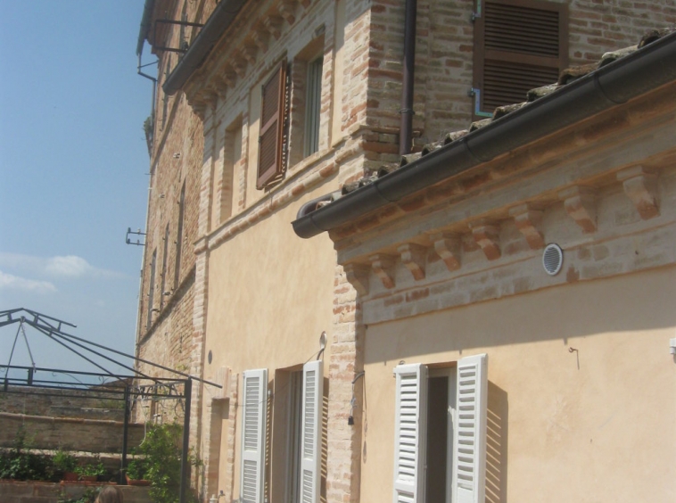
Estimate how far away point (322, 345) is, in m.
8.84
